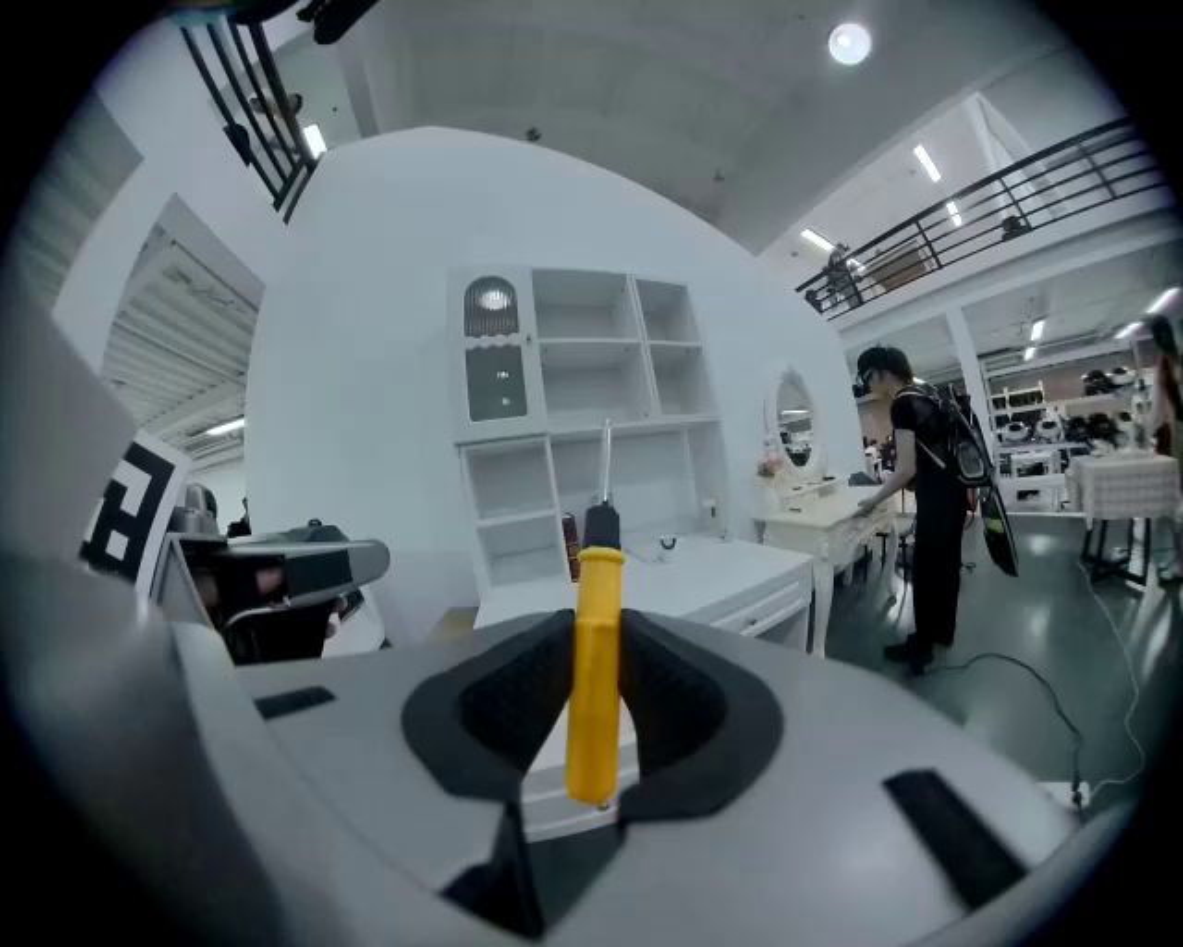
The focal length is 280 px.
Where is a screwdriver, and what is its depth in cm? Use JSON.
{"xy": [596, 653], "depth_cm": 9.6}
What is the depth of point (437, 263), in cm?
103.9
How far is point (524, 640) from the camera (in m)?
0.078
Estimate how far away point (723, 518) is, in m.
1.151
